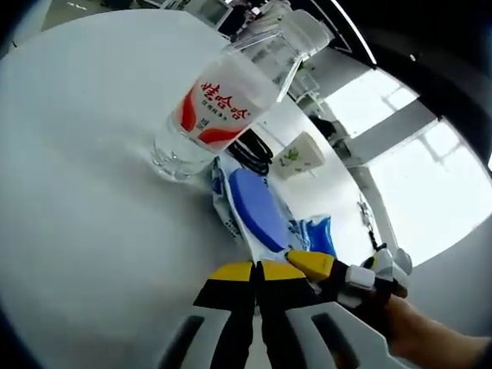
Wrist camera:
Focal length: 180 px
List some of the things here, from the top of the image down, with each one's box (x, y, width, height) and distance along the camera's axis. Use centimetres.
- clear plastic water bottle: [152, 10, 178, 171], 9.3 cm
- black cable coil: [227, 130, 46, 45], 28.4 cm
- white paper cup: [272, 131, 53, 48], 31.0 cm
- blue oval object: [229, 169, 60, 83], 16.8 cm

